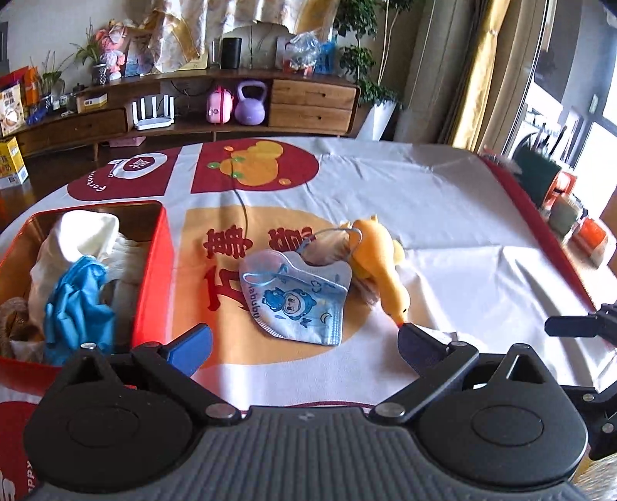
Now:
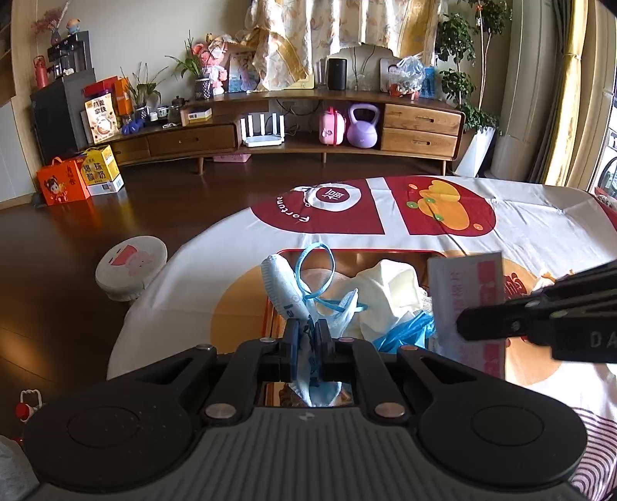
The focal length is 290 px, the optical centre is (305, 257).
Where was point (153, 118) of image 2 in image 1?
[55, 107]
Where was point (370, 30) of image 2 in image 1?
[267, 8]
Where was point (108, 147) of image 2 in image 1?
[14, 138]
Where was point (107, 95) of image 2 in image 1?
[16, 86]
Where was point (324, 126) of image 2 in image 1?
[210, 105]
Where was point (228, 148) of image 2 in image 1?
[118, 133]
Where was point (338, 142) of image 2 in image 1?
[225, 120]
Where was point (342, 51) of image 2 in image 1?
[237, 29]
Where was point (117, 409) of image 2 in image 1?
on the gripper
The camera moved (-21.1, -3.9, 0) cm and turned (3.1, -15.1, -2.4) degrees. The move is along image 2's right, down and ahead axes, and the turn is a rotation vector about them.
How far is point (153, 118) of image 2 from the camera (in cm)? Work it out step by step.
Match in image 1: (55, 107)
Lens distortion: too large to triangulate
Estimated depth ≈ 156.4 cm
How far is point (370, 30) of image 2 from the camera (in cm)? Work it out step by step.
Match in image 1: (267, 8)
Lens distortion: too large to triangulate
Estimated depth ≈ 127.8 cm
